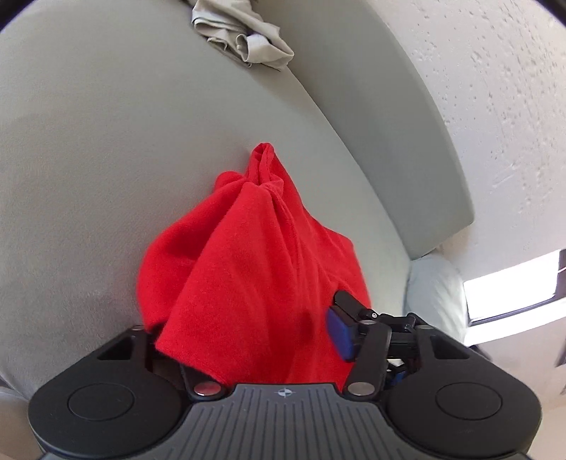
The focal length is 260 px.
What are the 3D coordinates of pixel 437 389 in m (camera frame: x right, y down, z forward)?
(0.040, 0.037, 0.053)

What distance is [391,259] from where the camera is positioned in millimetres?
503

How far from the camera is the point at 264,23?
0.27m

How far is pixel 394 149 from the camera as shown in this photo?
529mm

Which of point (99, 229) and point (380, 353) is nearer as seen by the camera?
point (380, 353)

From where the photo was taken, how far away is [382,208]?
0.55 m

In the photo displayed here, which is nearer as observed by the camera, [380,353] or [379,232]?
[380,353]

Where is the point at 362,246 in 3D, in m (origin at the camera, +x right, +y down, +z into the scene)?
(0.116, -0.003, 0.389)

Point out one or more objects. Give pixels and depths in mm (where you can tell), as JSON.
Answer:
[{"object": "red garment", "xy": [255, 283]}, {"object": "grey sofa cushion", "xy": [88, 159], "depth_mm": 107}]

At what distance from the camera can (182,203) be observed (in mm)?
156

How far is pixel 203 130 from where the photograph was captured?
0.641 ft

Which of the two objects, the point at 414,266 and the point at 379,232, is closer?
the point at 379,232

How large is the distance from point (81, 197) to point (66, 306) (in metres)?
0.05

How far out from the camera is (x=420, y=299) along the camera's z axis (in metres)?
0.55

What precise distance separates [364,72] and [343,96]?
0.08 meters

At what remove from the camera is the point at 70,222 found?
0.09 metres

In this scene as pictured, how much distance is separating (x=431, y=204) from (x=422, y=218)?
42mm

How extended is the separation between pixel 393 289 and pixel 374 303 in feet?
0.39
